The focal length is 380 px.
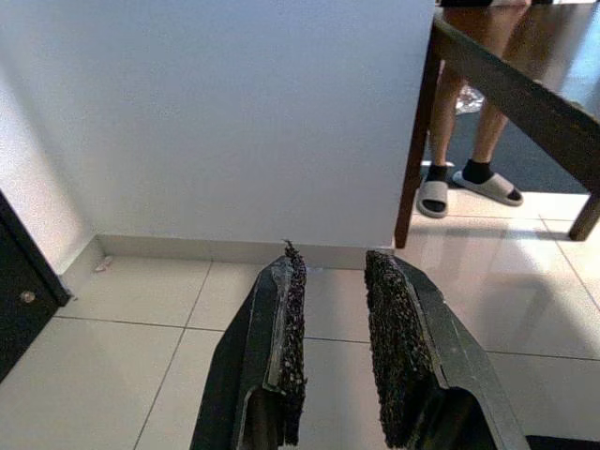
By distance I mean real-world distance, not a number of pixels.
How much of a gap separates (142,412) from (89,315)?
330 mm

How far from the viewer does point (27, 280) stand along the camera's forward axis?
92.0cm

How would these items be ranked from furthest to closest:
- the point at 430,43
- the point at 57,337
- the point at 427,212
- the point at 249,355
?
the point at 427,212 → the point at 57,337 → the point at 430,43 → the point at 249,355

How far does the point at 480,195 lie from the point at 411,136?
59.8 centimetres

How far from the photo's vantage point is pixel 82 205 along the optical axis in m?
1.072

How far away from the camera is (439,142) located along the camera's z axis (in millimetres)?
1285

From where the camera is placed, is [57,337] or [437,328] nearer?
[437,328]

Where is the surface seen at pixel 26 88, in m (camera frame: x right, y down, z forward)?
(-0.640, -0.310, 0.883)

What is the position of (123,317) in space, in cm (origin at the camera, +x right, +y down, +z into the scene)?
(-46.6, 25.3, 99.4)

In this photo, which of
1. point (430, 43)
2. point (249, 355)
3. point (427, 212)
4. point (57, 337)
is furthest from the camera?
point (427, 212)

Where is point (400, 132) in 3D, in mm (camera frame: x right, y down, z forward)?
(228, -201, 861)

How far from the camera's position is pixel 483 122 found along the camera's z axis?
127.4cm

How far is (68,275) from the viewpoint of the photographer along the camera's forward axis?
1038 millimetres

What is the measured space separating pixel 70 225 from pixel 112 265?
0.173 meters

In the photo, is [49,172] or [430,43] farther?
[49,172]

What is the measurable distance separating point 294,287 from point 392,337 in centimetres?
2.4

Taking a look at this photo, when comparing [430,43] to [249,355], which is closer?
[249,355]

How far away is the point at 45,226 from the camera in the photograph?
969 millimetres

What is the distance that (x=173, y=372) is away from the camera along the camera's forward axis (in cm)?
87.9

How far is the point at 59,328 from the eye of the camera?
97.7cm

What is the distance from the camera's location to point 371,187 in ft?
3.103

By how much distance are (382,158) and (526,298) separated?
53.8 centimetres

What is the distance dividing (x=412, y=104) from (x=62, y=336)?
101.9cm
